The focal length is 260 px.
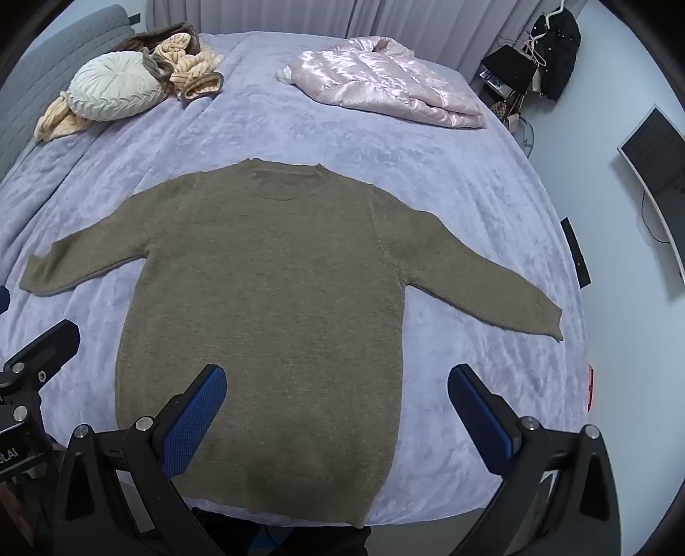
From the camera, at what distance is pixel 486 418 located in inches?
2.89

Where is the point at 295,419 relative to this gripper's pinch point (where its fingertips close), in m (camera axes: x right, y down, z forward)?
(-0.052, 0.119, 0.166)

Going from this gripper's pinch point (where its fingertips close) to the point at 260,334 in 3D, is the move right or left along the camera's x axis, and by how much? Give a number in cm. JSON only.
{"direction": "left", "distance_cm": 10.0}

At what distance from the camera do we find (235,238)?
38.4 centimetres

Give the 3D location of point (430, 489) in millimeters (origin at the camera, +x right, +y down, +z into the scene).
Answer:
(134, 284, 284)

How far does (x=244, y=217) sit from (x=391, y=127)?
44.7 centimetres

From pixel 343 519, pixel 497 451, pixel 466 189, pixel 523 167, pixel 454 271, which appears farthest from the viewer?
pixel 523 167

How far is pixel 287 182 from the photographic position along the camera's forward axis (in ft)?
1.438

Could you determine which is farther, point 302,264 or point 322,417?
point 302,264

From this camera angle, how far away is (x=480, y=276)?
43.3 centimetres

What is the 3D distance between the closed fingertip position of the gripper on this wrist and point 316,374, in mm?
207

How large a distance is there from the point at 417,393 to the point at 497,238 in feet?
1.205

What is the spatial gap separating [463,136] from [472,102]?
147mm

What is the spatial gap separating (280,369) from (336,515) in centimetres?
21.7

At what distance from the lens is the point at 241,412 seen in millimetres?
285

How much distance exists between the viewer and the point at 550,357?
15.19 inches

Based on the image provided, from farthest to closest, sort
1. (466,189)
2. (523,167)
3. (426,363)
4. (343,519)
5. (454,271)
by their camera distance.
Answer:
(523,167), (466,189), (454,271), (426,363), (343,519)

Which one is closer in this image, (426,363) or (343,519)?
(343,519)

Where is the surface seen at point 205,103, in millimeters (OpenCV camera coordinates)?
(-358, -517, 513)

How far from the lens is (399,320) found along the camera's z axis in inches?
14.61

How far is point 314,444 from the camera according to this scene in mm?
287

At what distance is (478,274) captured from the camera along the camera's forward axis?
1.421ft

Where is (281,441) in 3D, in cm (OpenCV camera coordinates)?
(-6.8, 18.1, 28.1)

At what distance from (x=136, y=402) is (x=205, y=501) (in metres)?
0.161

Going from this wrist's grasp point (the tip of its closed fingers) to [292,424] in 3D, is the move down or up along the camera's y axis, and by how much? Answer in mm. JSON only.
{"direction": "down", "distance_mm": 125}

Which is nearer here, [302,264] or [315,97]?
[302,264]

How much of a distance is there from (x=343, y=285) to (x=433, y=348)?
16.4 centimetres
